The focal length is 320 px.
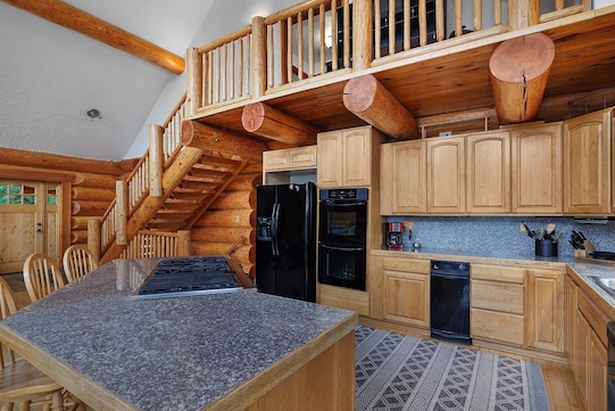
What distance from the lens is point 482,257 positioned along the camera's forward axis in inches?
110

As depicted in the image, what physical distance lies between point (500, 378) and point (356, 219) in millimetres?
1896

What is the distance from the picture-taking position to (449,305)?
9.63 feet

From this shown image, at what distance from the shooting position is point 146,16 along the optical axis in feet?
17.4

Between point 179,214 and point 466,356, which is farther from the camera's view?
point 179,214

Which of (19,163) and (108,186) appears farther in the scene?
(108,186)

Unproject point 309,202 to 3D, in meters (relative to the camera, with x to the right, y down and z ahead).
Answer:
(0.03, -0.04, 3.78)

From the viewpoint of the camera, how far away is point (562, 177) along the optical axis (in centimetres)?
271

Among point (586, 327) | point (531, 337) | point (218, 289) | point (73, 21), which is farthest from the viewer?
point (73, 21)

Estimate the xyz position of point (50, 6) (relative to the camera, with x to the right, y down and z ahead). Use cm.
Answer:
(-332, -257, 425)

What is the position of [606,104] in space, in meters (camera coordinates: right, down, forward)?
(2.60, -0.88, 2.69)

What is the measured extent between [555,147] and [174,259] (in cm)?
335

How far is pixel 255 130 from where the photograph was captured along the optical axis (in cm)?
328

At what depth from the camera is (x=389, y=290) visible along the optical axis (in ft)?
10.8

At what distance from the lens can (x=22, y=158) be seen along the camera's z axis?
5539 mm

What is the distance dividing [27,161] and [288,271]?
5137mm

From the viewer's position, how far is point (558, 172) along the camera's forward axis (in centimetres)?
272

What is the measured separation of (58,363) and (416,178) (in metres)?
3.25

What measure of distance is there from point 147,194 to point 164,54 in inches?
100

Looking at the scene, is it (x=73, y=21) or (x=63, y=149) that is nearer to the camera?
(x=73, y=21)

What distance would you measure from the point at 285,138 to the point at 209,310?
2.74 m

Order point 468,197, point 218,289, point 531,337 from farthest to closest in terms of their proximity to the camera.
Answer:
point 468,197 → point 531,337 → point 218,289

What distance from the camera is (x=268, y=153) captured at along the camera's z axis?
14.0ft
